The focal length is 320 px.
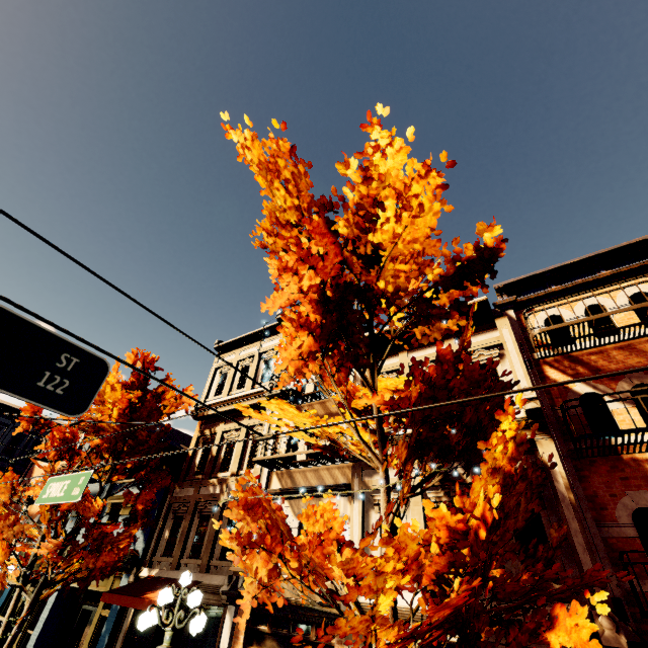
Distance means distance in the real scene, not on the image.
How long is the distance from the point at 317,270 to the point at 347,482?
762cm

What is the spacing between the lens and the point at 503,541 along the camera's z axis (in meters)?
4.20

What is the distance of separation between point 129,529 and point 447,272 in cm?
1359

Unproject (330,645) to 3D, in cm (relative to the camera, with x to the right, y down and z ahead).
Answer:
(16, 776, 782)

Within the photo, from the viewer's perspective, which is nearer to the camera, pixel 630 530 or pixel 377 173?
pixel 377 173

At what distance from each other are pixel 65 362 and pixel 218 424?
571 inches

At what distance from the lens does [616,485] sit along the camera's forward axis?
6.77 meters

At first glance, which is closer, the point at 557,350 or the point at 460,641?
the point at 460,641

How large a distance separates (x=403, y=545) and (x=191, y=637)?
10756 millimetres

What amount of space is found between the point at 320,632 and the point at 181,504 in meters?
12.4

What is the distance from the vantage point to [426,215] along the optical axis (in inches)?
209

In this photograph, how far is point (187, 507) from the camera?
13164 millimetres

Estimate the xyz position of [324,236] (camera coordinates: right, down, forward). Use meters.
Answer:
(0.01, -1.40, 5.17)

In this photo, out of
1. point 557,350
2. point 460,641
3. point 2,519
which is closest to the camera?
point 460,641

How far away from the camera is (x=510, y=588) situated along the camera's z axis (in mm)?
3865

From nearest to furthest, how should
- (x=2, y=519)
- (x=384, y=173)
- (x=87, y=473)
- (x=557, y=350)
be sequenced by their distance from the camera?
(x=384, y=173) < (x=87, y=473) < (x=557, y=350) < (x=2, y=519)

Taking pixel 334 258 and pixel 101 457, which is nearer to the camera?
pixel 334 258

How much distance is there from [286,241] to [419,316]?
2859mm

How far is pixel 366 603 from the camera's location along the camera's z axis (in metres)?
7.57

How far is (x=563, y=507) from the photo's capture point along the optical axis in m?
6.70

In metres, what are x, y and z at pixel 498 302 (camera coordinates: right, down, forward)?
(5.58, -0.69, 10.34)

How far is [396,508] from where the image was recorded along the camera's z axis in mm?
4957

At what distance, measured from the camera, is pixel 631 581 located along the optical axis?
210 inches
